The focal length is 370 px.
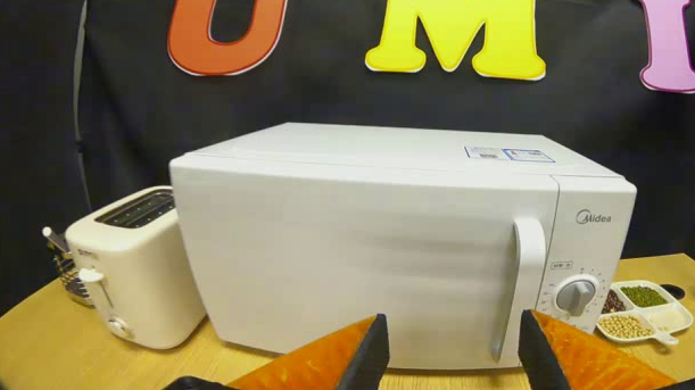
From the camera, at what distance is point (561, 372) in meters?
0.085

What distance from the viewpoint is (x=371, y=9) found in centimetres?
60.8

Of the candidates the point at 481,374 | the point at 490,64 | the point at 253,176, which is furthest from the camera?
the point at 490,64

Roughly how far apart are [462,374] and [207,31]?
80.2 cm

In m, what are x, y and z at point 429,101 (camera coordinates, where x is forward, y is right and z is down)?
(0.637, 0.146, -0.195)

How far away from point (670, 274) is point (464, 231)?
517 mm

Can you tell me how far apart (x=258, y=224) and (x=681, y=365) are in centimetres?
48.9

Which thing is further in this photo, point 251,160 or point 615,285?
point 615,285

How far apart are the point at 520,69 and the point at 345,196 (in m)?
0.514

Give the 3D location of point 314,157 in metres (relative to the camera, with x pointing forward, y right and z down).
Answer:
(0.309, -0.029, -0.035)

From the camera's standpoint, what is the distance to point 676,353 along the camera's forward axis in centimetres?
26.7

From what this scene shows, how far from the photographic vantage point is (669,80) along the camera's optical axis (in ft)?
1.575

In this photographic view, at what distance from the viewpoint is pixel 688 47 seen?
453 millimetres

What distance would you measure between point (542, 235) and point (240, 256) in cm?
25.3

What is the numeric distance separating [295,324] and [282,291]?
0.154 feet

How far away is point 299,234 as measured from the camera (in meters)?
0.292

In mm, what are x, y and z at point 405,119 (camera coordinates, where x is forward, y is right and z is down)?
(656, 105, -158)

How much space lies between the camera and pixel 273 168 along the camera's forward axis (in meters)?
0.282

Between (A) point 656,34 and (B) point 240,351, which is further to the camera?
(A) point 656,34

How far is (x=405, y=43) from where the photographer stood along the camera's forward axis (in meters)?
0.616

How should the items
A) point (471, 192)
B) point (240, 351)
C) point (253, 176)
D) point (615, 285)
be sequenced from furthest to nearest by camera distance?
point (615, 285) > point (240, 351) > point (253, 176) > point (471, 192)

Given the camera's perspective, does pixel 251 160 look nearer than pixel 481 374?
Yes

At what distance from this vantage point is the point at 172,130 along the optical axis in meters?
0.736
